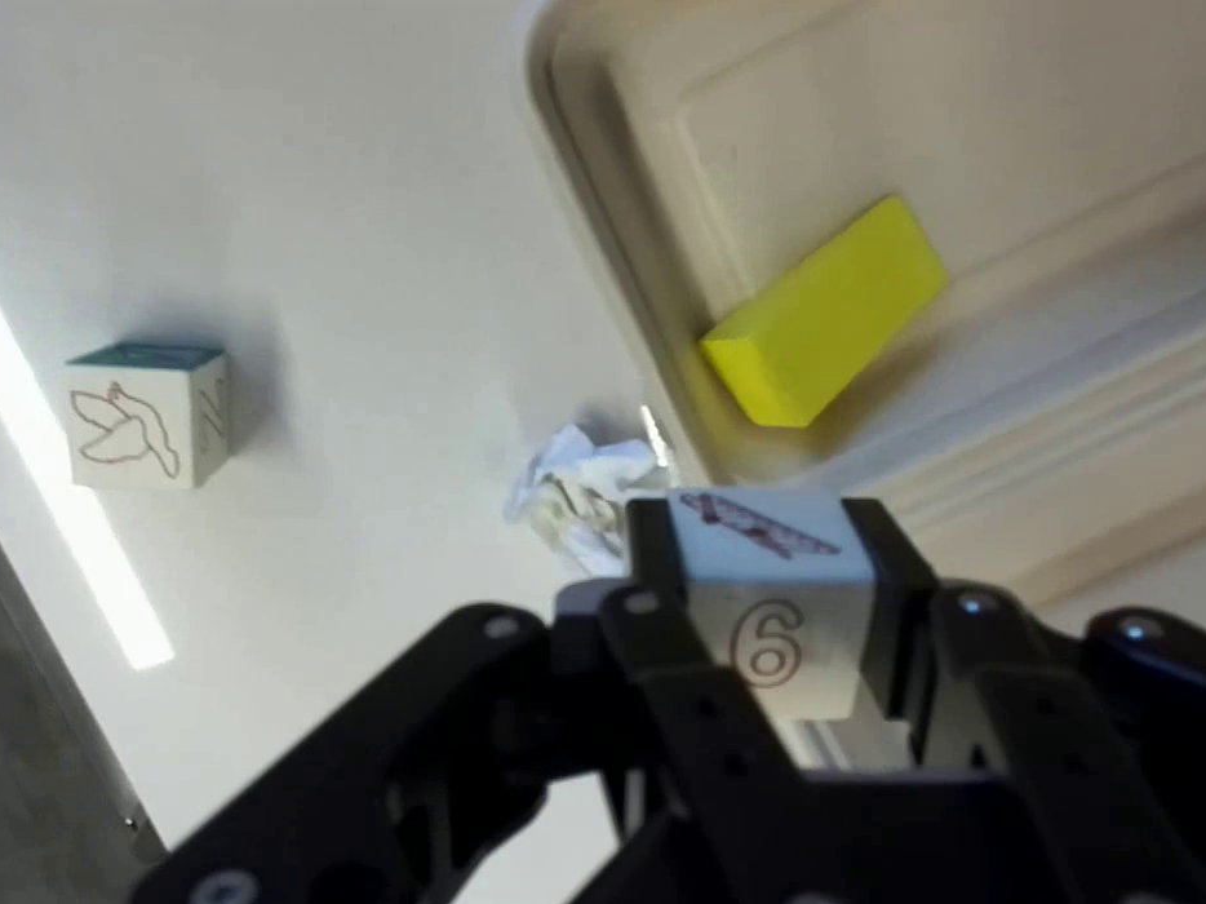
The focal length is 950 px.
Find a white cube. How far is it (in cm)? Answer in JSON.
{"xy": [150, 430], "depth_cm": 22.6}
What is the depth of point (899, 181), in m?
0.251
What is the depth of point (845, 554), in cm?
14.8
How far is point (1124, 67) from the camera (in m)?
0.247
